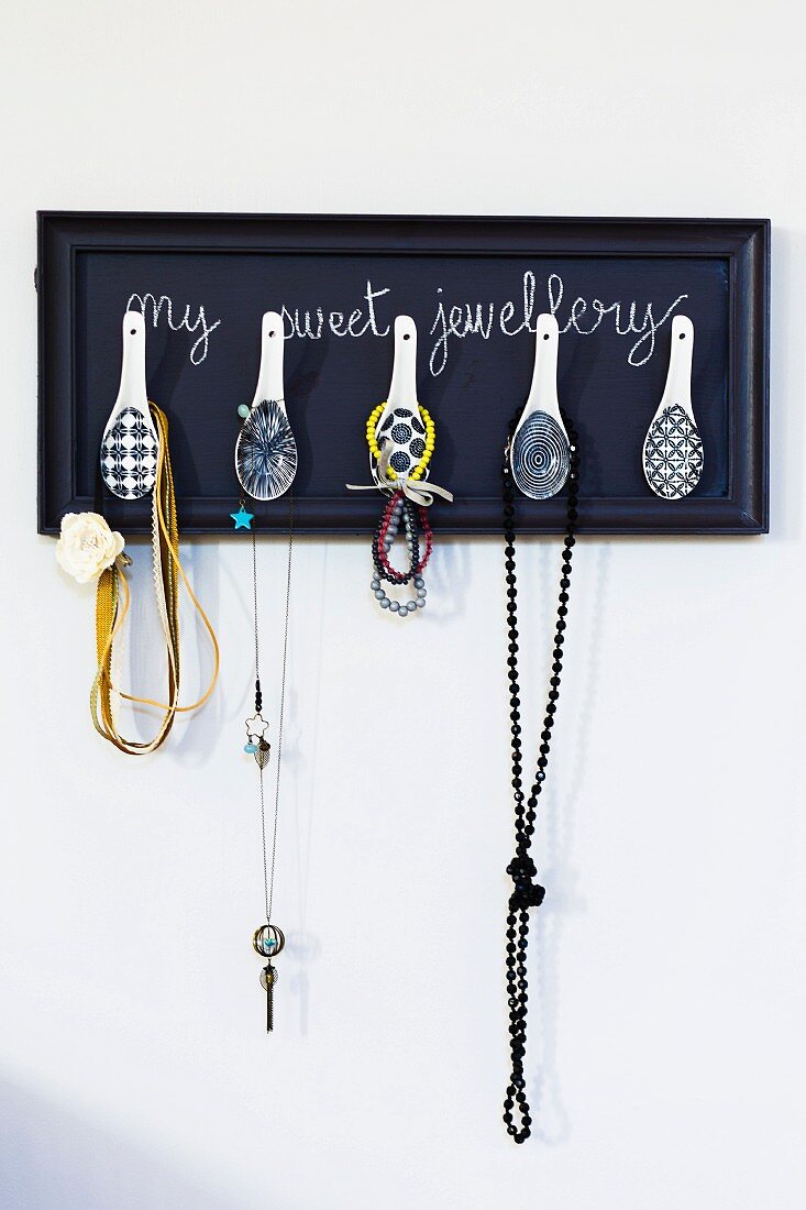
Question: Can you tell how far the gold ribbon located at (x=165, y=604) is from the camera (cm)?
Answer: Looking through the camera, the gold ribbon located at (x=165, y=604) is about 92.4 centimeters away.

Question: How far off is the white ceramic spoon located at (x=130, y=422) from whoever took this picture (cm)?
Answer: The white ceramic spoon located at (x=130, y=422) sits 92.6 centimeters from the camera.

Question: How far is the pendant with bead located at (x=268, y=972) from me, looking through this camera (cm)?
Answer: From where the picture was taken, the pendant with bead located at (x=268, y=972) is about 92.9 centimeters away.

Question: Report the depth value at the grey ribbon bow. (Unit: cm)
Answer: The estimated depth of the grey ribbon bow from the camera is 92.0 centimeters.

